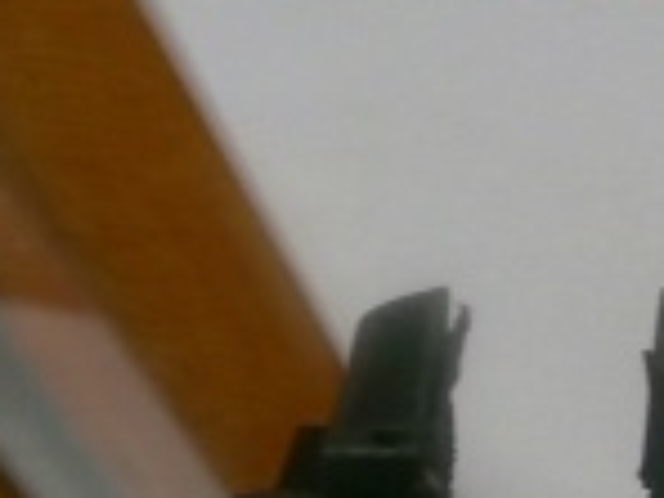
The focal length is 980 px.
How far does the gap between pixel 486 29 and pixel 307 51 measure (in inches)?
3.43

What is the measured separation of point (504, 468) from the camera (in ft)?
0.910

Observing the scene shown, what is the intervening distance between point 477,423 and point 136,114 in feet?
0.734

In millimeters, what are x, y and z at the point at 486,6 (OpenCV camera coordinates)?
(79, -121, 495)

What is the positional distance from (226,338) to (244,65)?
38.5 centimetres

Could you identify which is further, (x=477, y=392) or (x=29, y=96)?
(x=477, y=392)

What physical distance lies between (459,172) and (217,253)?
30.6 cm

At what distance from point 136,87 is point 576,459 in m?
0.224

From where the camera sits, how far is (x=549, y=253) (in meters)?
0.347

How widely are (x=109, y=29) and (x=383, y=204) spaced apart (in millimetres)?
297

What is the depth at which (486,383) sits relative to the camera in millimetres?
303

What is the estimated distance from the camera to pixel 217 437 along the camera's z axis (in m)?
0.091

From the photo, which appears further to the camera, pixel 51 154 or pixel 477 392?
pixel 477 392

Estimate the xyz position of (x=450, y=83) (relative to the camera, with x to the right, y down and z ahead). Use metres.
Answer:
(0.054, -0.074, 0.440)

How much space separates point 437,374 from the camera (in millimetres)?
86

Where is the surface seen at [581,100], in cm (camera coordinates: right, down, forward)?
(10.9, -6.4, 42.2)

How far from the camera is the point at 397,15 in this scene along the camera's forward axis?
19.37 inches

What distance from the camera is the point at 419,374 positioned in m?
0.085

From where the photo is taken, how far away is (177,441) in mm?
94

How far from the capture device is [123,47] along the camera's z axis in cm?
8.4
